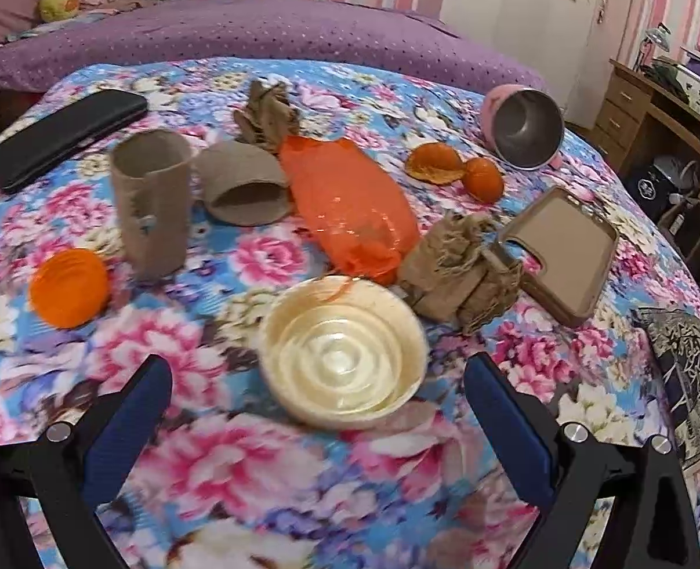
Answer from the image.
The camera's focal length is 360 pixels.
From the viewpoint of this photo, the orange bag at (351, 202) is 18.4 centimetres away.
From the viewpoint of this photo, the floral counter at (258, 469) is 9.4 centimetres away.
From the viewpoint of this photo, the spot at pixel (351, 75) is 34.9 centimetres away.
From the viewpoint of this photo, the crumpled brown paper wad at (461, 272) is 13.0 centimetres away.
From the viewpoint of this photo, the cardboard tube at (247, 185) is 17.8 centimetres away.
